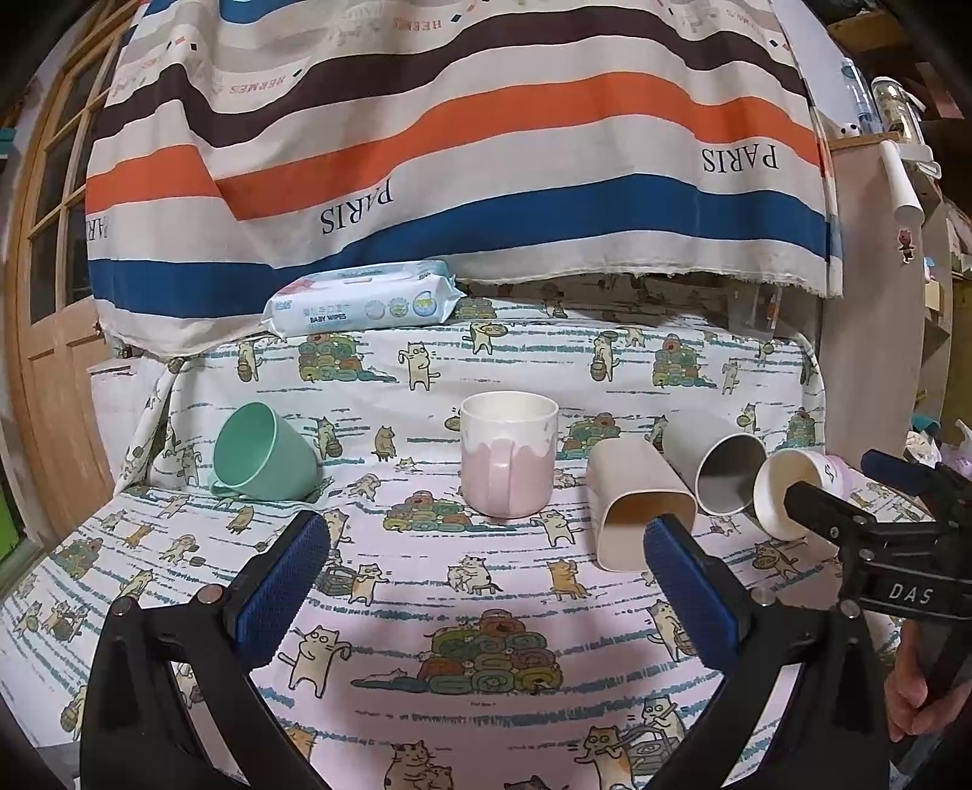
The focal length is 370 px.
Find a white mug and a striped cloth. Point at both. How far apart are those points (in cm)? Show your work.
White mug: at (508, 431), depth ~ 27.8 cm
Striped cloth: at (274, 141), depth ~ 29.8 cm
Gap across the image ~ 41.5 cm
Depth gap = 29.8 - 27.8 = 2.0 cm
Distance = sqrt(gap across the image**2 + depth gap**2) = sqrt(41.5**2 + 2.0**2) = 41.5 cm
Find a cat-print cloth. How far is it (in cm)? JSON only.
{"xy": [454, 648], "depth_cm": 17.9}
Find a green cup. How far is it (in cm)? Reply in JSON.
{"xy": [274, 470], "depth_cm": 30.2}
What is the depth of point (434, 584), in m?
0.231
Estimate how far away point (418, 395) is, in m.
0.382
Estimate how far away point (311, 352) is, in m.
0.362
